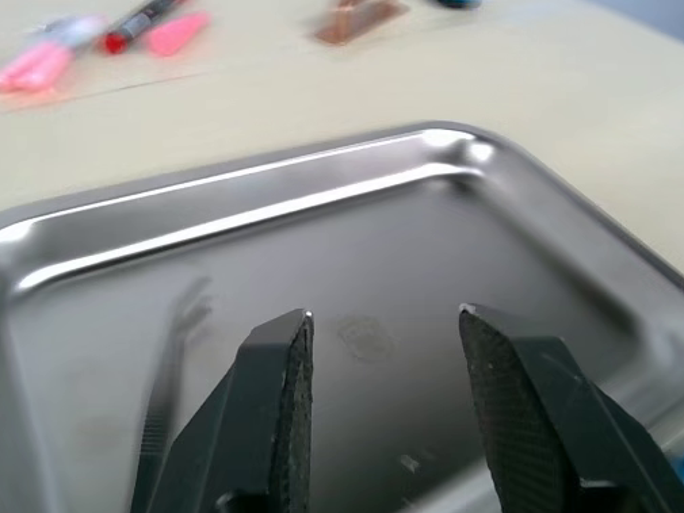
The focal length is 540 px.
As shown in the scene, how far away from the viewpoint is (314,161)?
0.291 m

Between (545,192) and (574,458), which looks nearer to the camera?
(574,458)

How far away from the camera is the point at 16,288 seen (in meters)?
0.222

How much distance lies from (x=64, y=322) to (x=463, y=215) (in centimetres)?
21.8

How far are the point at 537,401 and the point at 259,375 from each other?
0.118ft

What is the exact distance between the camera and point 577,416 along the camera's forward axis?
65 mm

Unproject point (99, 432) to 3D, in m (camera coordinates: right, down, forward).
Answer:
(-0.086, 0.062, 0.185)

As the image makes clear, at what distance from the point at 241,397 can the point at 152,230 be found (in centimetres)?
20.3

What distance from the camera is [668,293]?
0.271 m

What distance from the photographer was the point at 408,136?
32.5 cm

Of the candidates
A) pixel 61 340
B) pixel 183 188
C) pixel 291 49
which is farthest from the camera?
pixel 291 49

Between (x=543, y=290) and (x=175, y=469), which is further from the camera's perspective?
(x=543, y=290)

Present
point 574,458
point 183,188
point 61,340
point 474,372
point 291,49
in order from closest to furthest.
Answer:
point 574,458 → point 474,372 → point 61,340 → point 183,188 → point 291,49

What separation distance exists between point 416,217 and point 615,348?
4.87 inches

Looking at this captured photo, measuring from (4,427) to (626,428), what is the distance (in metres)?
0.193

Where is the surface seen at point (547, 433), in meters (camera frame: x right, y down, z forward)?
(0.025, 0.021, 0.063)

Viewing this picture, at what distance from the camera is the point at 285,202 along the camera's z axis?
28.7cm

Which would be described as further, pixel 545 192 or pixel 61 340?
pixel 545 192

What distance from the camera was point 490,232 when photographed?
31.0 cm

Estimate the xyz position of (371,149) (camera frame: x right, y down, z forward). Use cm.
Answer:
(1.7, -6.1, 30.8)

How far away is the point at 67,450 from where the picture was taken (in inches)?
6.96

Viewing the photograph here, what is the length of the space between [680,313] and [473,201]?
126 millimetres

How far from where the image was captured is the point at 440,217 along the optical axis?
12.32 inches
